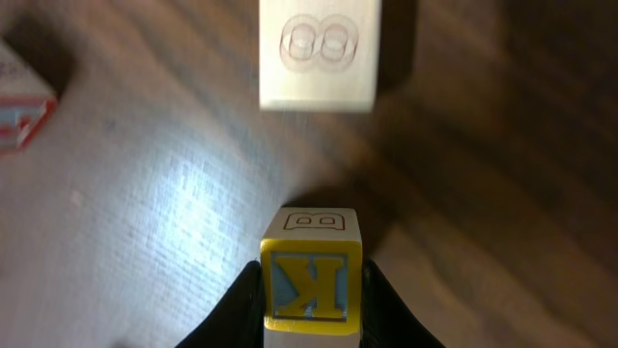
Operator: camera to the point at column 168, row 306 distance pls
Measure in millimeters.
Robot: 134 mm
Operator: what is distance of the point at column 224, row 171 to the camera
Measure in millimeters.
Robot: 118 mm
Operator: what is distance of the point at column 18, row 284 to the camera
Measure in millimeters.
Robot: 139 mm
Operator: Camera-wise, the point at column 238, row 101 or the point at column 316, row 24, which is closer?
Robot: The point at column 316, row 24
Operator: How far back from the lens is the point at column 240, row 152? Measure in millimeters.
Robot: 116 mm
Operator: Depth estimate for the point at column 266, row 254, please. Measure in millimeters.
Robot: 91 mm
